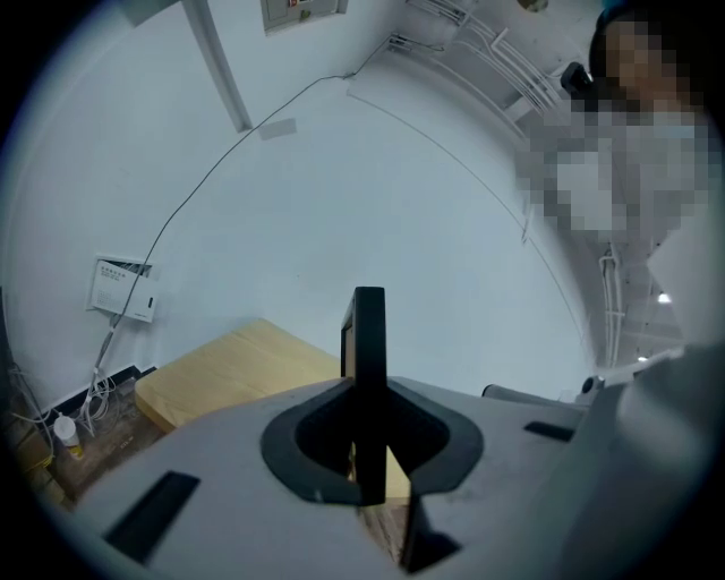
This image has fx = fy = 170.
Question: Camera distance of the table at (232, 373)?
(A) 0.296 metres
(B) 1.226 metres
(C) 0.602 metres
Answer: A

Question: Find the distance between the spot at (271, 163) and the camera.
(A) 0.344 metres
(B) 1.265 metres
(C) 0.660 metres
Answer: C

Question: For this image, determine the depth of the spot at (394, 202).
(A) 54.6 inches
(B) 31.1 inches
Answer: B

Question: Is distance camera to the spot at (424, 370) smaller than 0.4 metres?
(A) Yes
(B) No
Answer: B

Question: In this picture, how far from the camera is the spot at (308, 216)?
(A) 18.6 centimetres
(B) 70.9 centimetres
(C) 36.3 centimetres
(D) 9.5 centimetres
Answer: B

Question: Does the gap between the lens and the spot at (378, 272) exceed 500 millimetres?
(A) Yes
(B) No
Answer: A

